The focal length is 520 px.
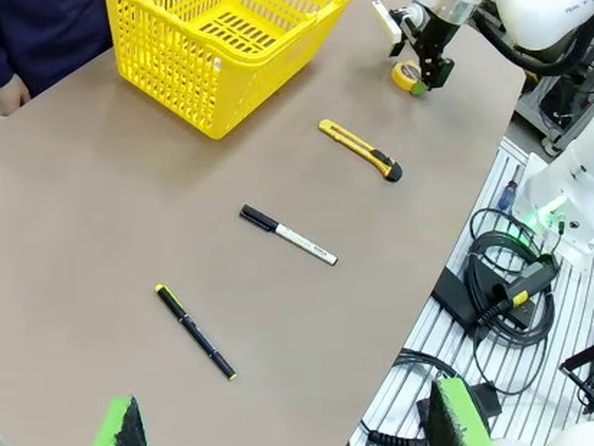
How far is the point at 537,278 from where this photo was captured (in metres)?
0.90

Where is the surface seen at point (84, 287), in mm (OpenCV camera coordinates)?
(-236, 71, 544)

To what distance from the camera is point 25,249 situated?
1.778 feet

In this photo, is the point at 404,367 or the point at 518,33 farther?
the point at 404,367

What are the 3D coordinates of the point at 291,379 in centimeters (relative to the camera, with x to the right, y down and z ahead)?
(-0.5, 17.4, 56.4)

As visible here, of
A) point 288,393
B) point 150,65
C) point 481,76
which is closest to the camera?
point 288,393

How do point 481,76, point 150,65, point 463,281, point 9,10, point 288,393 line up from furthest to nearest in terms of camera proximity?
point 481,76 > point 463,281 > point 9,10 > point 150,65 > point 288,393

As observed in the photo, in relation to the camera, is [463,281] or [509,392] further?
[463,281]

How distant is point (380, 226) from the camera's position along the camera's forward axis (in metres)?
0.72

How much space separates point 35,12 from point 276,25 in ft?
1.32

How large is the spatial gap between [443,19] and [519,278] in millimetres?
470

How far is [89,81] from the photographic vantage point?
697 millimetres

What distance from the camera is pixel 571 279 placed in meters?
1.00

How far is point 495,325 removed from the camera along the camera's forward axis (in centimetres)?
85.1

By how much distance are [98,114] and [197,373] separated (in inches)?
14.93

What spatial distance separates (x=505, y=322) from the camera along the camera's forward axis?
0.87 meters

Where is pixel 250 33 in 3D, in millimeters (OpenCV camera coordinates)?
(-74, -323, 846)

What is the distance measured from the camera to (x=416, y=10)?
75.3 cm

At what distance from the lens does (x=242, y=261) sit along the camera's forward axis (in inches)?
24.53

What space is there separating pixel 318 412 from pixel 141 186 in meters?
0.35

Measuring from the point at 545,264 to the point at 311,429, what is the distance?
0.62 m

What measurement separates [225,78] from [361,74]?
38.0cm

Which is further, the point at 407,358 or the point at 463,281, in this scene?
the point at 463,281
